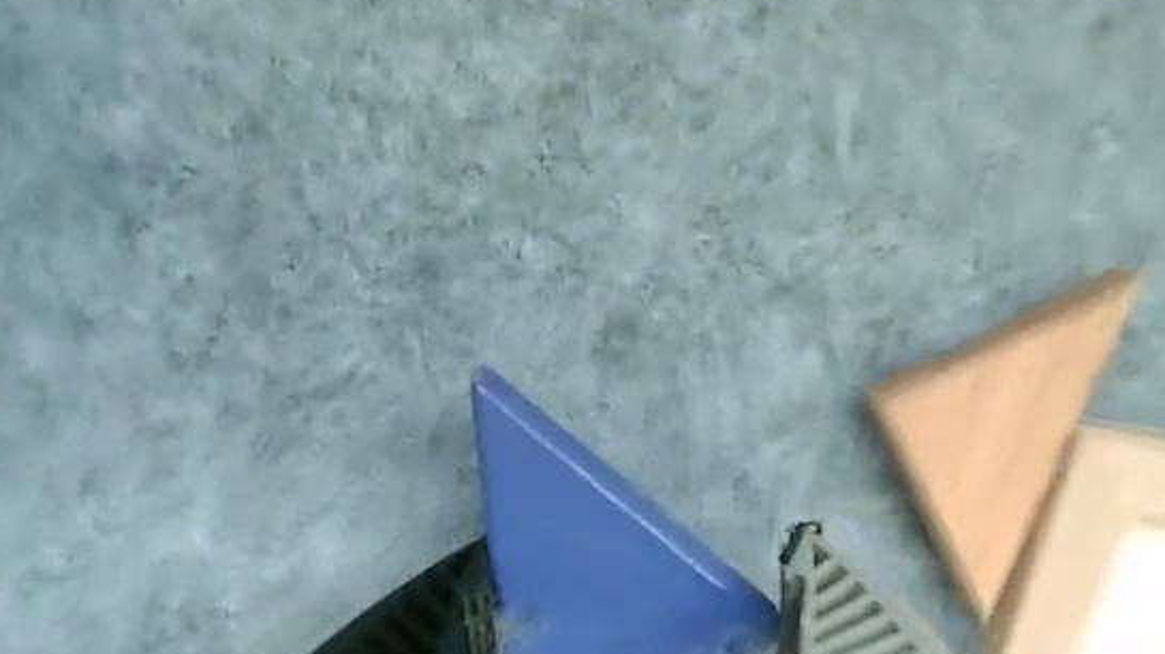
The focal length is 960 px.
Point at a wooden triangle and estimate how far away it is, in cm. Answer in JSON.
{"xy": [975, 419], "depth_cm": 11.9}
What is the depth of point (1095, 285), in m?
0.122
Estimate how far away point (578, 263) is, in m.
0.124
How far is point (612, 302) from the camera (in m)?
0.125
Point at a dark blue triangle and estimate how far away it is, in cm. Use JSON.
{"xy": [620, 610], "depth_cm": 12.3}
